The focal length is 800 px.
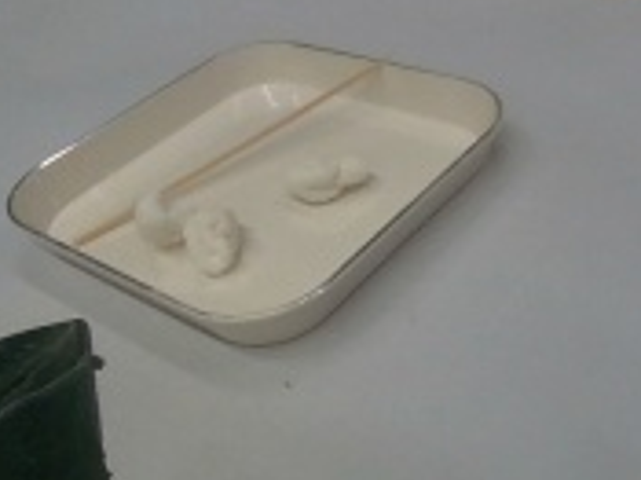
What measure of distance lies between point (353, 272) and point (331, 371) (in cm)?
3.2

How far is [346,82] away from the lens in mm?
357

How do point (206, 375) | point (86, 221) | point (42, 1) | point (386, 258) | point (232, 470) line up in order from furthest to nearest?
point (42, 1) → point (86, 221) → point (386, 258) → point (206, 375) → point (232, 470)

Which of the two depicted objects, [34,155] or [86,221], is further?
[34,155]

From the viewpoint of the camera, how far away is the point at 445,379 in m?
0.223

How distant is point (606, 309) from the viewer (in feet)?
0.759

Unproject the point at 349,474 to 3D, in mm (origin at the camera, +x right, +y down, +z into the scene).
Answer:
(8, 61, 205)

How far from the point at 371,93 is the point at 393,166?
0.053 metres

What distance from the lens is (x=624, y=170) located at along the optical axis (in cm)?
28.4

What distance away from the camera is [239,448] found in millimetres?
219

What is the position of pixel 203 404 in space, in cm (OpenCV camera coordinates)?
(-3.4, 4.8, 23.5)

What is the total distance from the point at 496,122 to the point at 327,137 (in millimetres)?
76

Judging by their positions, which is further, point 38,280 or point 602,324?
point 38,280

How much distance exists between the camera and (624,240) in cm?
25.4

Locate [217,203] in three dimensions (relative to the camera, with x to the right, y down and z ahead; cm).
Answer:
(-3.8, -1.3, 31.3)

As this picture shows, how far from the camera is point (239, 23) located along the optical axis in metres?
0.454

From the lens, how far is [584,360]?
0.712 feet

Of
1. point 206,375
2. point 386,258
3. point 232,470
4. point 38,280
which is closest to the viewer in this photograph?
point 232,470

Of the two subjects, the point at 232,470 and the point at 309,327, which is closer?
the point at 232,470

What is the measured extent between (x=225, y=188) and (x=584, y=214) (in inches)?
5.43

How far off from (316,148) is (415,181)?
51 millimetres

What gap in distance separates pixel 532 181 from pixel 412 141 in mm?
55

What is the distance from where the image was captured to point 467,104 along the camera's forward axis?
31.5 cm
